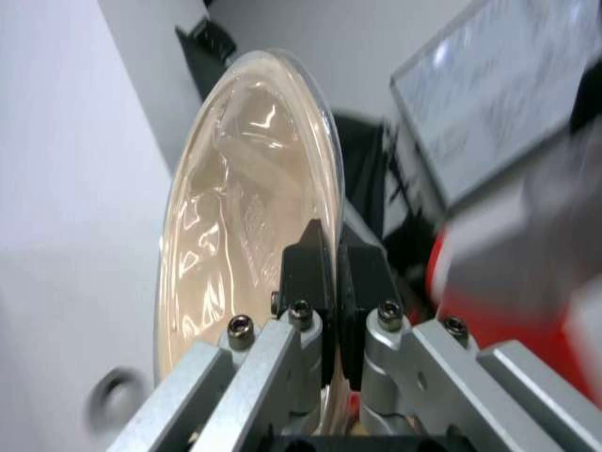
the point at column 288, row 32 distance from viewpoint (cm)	265
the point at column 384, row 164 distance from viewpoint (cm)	135
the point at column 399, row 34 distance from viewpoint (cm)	237
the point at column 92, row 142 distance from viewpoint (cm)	86
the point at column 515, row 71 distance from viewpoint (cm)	209
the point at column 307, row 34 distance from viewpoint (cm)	259
